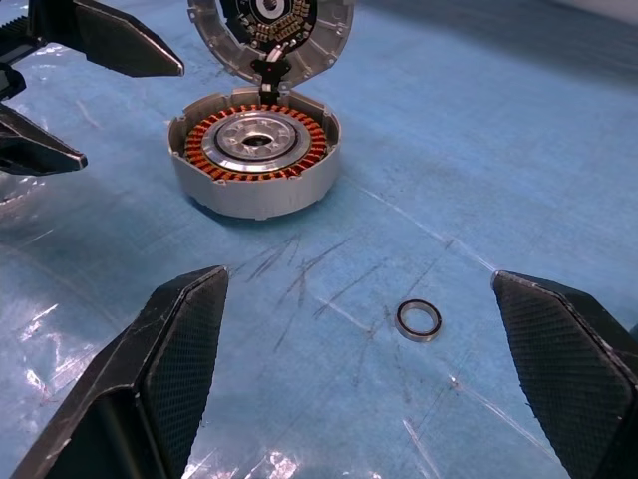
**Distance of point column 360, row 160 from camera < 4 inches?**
no

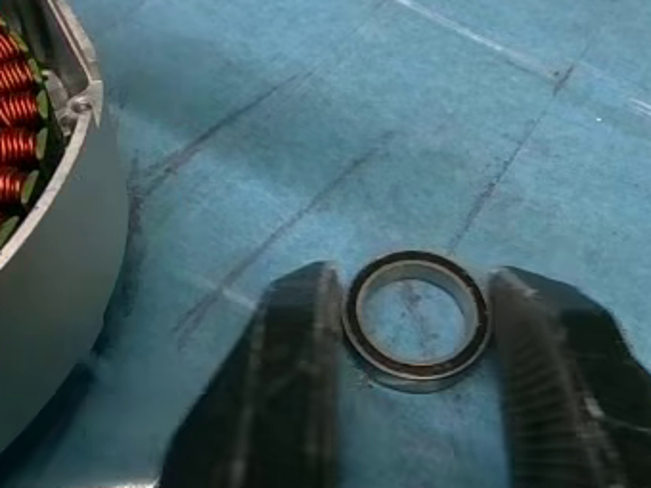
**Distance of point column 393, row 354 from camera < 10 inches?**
yes

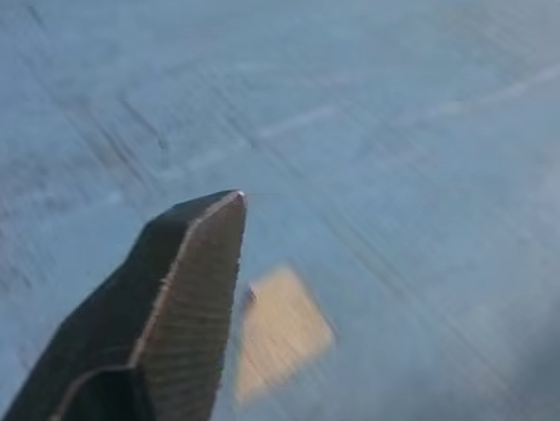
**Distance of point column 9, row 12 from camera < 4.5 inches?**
no

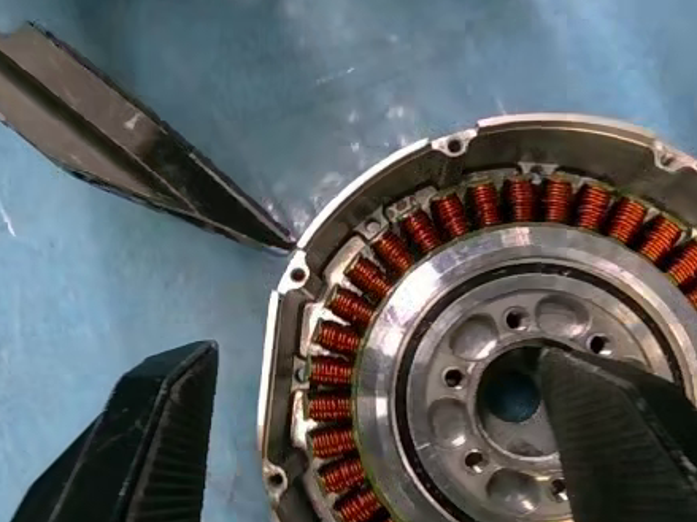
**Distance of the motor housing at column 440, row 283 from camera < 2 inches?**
no

